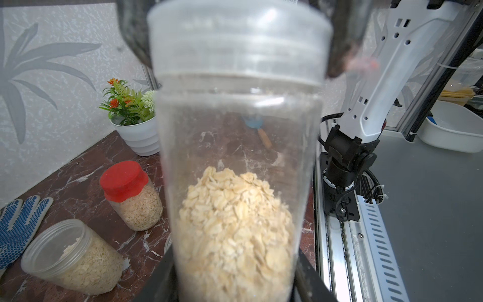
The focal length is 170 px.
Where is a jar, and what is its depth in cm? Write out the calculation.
Location: (131, 195)
Edge pixels: (111, 166), (155, 224)
Apparent size = √((155 - 111)² + (224 - 166)²) = 73 px
Real size ≈ 13.7 cm
Distance = focal length · real size / apparent size = 170 · 13.7 / 73 = 31.9 cm
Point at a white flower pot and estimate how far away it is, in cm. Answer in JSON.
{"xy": [139, 135], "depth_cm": 46.7}
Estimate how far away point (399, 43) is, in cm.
23.8
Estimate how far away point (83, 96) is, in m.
0.56
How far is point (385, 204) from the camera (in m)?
0.40
